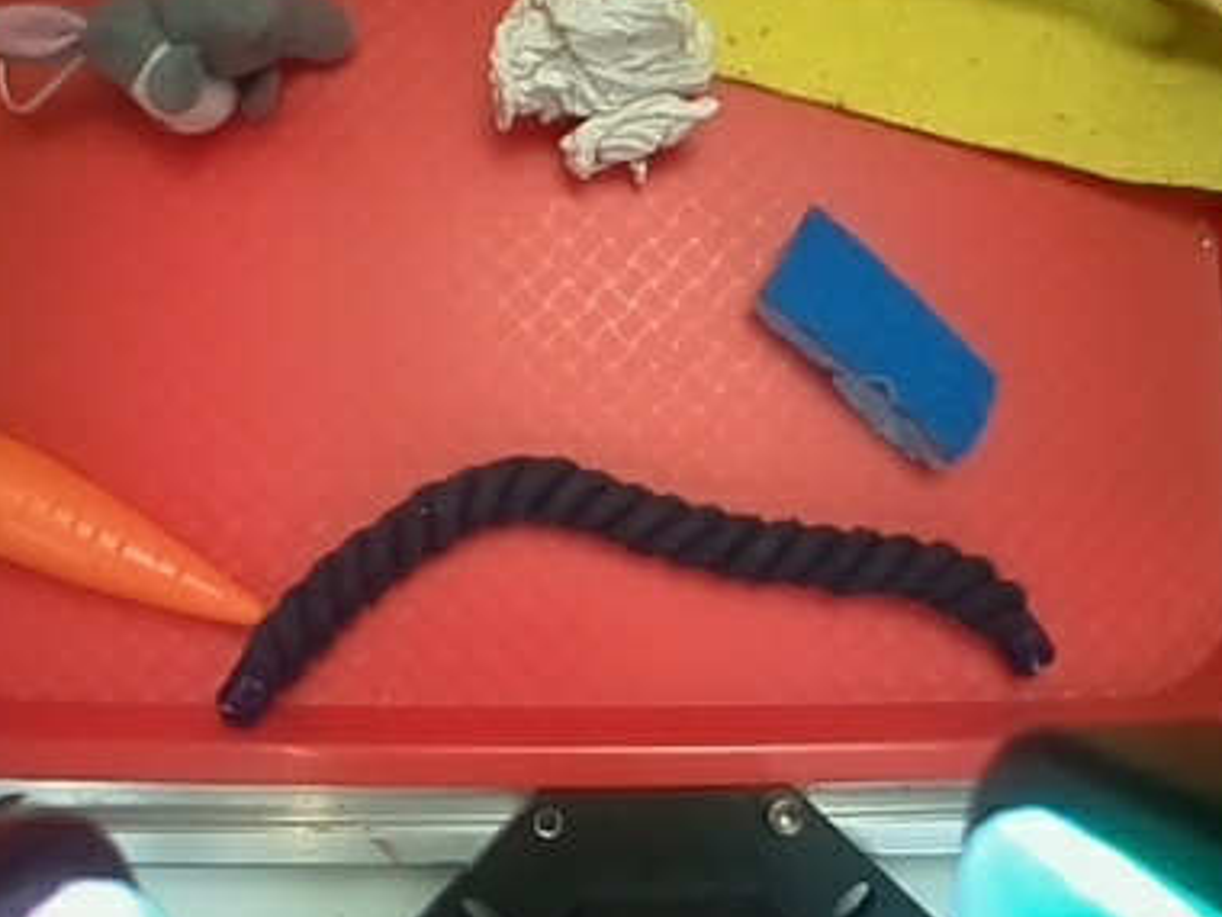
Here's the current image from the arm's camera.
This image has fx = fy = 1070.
Determine the distance from the crumpled white wad located at x=602, y=65 to the red tray located at x=564, y=748. Report lengths in centimetres. Just the number.
Answer:
16.5
Please estimate the real-world length of the blue sponge located at x=882, y=339, taking its longest visible dimension. Report lengths in centimetres. Just the number.
Answer:
7.1
How long would a straight line from the carrot located at x=65, y=513 to the grey plush mouse located at x=178, y=33 be in centimetres? Just the number.
Answer:
12.2
Would you say the blue sponge located at x=882, y=339 is wider than 7 centimeters? (yes/no)
Answer:
no
How far is the crumpled white wad located at x=602, y=65 from where the picture was taken in centimetres? Just the number.
Answer:
25.3
